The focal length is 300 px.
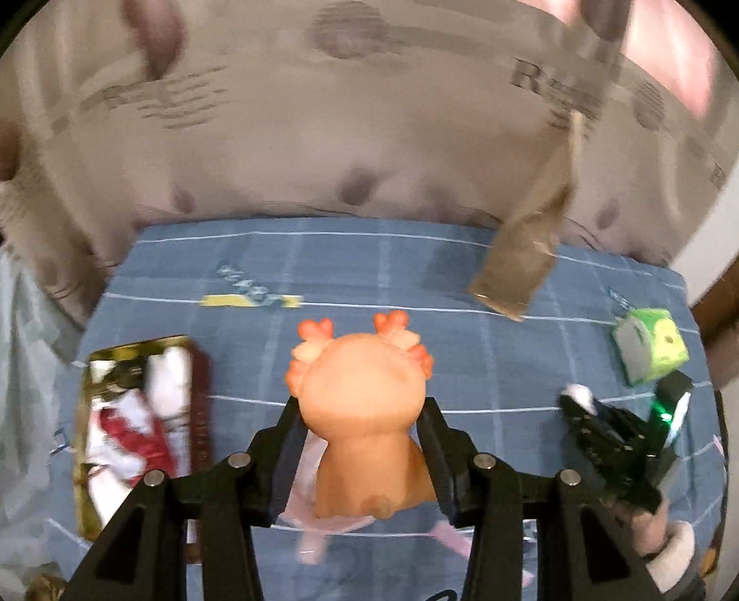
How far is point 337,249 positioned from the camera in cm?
41.1

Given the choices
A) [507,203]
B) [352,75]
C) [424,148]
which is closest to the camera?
[352,75]

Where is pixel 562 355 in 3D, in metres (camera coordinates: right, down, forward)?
(0.252, 0.066, 0.322)

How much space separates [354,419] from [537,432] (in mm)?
276

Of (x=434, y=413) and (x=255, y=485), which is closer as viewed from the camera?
(x=255, y=485)

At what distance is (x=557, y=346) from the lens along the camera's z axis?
0.330 m

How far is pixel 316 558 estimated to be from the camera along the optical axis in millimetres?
190

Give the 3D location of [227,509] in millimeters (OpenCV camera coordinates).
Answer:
(-33, 48, 51)

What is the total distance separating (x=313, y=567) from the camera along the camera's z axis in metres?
0.184

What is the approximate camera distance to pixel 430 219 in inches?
17.91

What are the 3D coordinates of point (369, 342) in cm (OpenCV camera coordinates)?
(0.0, 1.6, 11.3)

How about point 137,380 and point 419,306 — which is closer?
point 137,380

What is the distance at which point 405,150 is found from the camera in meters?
0.363

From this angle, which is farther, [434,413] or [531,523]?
[531,523]

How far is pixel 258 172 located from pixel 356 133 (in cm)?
14.8

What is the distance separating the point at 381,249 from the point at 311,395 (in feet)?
1.086

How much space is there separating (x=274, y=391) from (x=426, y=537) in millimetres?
214

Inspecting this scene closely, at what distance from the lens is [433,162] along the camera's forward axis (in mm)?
375

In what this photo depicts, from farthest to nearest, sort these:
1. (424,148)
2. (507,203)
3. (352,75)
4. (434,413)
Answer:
(507,203) > (424,148) > (352,75) > (434,413)

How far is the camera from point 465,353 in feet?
1.063

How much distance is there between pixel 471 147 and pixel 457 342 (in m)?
0.259

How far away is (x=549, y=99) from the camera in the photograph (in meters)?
0.264

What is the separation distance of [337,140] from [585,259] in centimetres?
45.4
